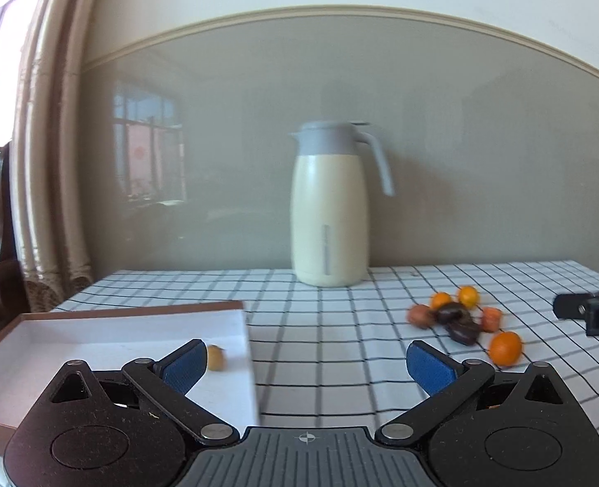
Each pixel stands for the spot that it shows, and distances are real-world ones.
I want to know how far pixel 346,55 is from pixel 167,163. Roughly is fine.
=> 44 cm
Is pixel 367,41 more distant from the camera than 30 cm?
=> yes
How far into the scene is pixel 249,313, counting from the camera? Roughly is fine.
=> 42 cm
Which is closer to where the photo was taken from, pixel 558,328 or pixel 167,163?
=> pixel 558,328
